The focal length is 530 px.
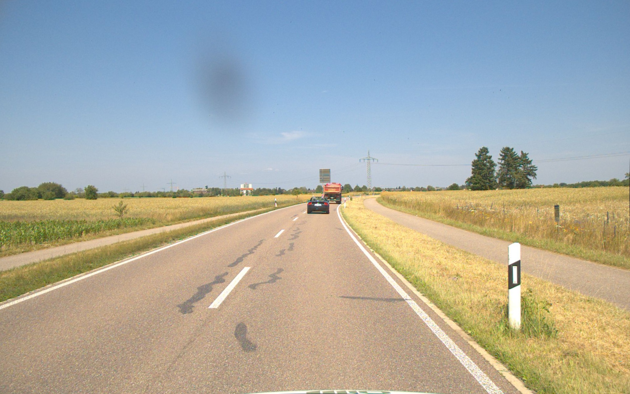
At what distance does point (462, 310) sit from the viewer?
6.95 metres

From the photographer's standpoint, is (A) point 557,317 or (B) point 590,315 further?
(B) point 590,315

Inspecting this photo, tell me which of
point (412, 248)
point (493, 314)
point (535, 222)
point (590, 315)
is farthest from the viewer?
point (535, 222)

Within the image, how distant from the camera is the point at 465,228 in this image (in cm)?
2781

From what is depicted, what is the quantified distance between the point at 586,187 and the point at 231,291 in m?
59.7

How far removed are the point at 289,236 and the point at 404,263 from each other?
8.05 meters

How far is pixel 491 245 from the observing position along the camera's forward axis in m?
19.4

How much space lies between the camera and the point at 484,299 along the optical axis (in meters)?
7.43

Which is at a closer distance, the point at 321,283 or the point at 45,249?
the point at 321,283

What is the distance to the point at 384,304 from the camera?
24.7ft

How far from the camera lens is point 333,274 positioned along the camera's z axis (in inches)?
406

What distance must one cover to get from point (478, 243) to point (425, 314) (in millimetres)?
14060

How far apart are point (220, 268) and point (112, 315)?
4.38 metres

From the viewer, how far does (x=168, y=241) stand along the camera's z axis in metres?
17.2

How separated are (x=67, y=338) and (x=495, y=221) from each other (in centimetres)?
2462

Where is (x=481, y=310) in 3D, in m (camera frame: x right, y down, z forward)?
(2.07, 1.43, 6.80)

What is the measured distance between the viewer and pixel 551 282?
424 inches

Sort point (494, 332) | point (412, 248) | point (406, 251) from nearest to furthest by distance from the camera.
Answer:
point (494, 332) → point (406, 251) → point (412, 248)

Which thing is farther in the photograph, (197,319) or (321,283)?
(321,283)

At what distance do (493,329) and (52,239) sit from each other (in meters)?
21.9

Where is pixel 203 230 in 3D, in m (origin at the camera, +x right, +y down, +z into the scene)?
(-4.88, 1.47, 22.16)

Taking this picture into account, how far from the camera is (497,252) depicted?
1708 centimetres

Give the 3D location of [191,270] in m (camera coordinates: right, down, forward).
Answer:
(-2.60, 1.47, 10.69)
